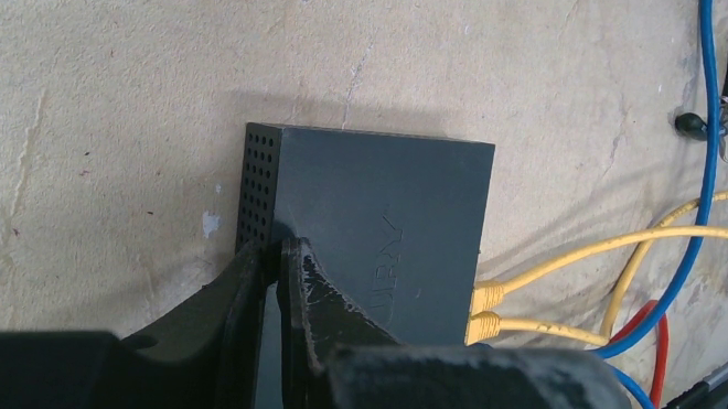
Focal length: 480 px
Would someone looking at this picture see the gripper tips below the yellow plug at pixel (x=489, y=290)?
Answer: no
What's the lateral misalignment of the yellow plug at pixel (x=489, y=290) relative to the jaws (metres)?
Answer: right 0.102 metres
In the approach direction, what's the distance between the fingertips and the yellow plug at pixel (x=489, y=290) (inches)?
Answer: 1.2 inches
